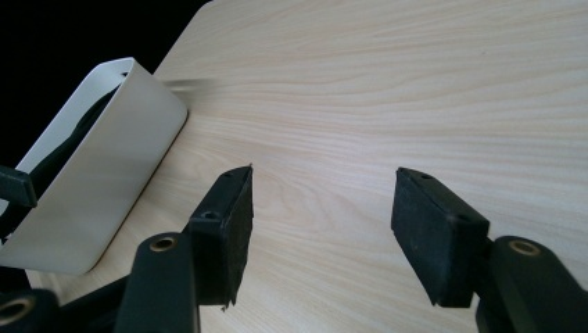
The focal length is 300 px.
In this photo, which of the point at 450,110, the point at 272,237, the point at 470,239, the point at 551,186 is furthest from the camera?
the point at 272,237

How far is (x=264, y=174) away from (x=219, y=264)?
213 millimetres

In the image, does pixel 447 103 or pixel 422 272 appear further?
pixel 447 103

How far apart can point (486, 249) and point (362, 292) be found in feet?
0.416

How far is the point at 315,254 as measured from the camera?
213mm

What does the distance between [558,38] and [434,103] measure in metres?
0.080

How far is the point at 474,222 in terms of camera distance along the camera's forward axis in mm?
67

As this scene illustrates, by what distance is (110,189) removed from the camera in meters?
0.358

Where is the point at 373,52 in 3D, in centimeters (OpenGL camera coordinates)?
(7.4, 10.6, -27.9)

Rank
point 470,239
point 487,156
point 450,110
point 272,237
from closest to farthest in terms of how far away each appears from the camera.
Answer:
point 470,239
point 487,156
point 450,110
point 272,237

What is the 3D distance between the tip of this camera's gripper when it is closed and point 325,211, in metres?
0.118

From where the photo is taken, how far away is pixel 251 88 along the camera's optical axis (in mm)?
371

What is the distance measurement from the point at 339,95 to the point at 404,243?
0.204 meters

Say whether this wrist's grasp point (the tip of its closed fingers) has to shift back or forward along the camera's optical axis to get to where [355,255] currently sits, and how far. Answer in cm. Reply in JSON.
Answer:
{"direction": "forward", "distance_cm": 8.4}

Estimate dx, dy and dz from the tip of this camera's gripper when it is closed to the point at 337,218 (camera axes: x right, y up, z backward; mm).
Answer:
(23, -31, -105)

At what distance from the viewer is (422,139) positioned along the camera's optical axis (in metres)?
0.209

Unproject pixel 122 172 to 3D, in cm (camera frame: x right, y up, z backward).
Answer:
(-20.8, -0.8, -36.5)

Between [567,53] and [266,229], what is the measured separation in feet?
0.767

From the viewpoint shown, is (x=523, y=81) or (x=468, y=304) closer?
(x=468, y=304)

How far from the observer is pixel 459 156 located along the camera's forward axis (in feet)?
0.621

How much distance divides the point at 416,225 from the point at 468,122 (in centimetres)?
14.3

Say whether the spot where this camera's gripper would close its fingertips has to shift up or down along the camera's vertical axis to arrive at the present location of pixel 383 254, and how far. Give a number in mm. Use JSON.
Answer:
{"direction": "down", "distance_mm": 48}

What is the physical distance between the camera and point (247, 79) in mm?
387

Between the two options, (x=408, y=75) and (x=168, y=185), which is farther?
(x=168, y=185)

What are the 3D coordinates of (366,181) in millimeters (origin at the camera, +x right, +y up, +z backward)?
(53, -11, -218)

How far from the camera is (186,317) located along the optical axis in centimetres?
4.8

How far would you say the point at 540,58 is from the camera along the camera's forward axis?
0.190m
